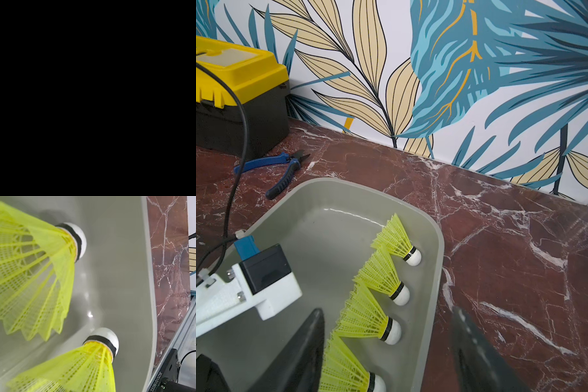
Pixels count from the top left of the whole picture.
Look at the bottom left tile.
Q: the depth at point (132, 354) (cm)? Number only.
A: 15.9
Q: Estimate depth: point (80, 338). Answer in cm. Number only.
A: 17.0
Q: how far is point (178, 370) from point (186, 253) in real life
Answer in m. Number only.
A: 0.250
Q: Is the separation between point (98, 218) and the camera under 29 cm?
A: Yep
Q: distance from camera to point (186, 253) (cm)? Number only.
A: 42.0
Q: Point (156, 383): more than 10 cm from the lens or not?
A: Yep
